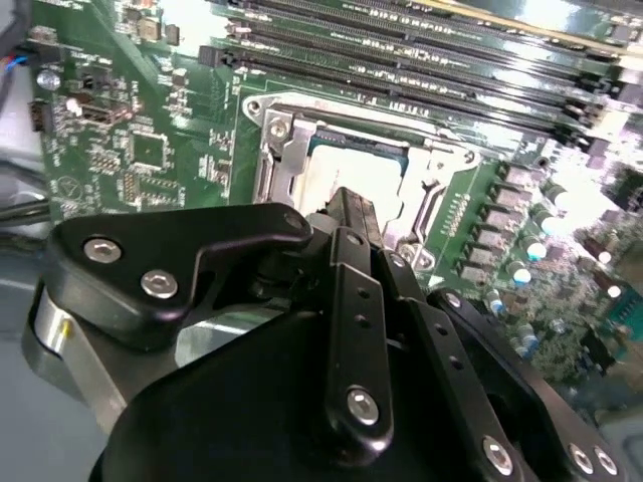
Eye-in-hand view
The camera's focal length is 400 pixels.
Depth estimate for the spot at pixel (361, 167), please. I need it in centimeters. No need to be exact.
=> Approx. 17 cm
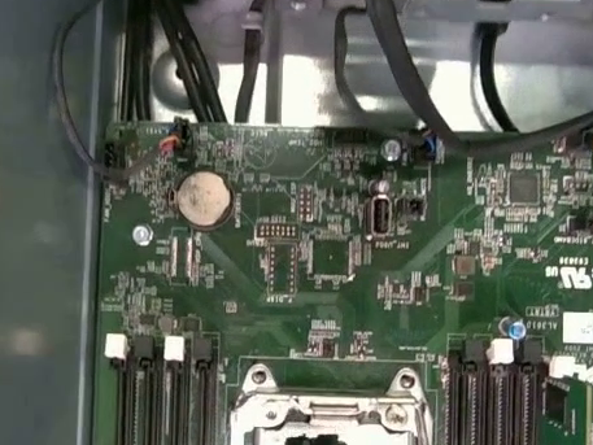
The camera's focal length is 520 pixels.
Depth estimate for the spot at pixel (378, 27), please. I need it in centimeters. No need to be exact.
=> Approx. 14 cm
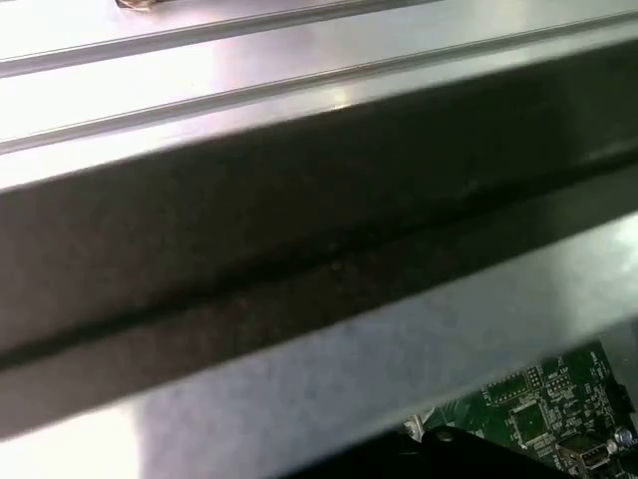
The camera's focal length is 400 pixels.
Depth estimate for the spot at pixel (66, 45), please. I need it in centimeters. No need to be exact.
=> Approx. 19 cm
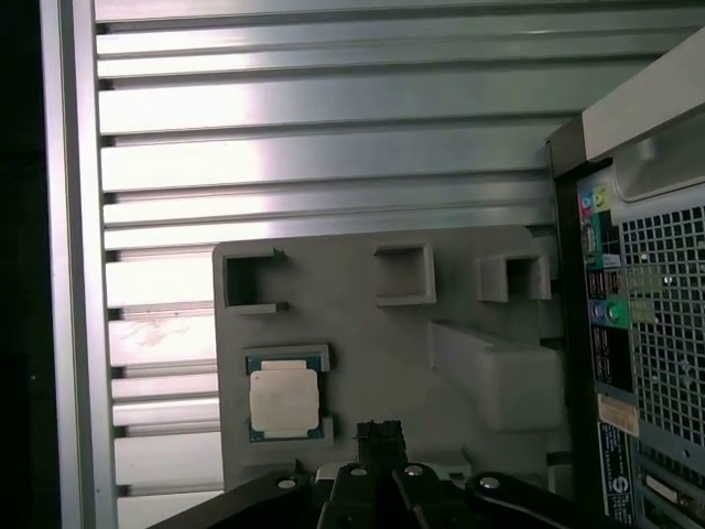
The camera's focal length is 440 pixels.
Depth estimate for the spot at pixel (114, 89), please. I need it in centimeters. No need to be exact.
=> Approx. 30 cm
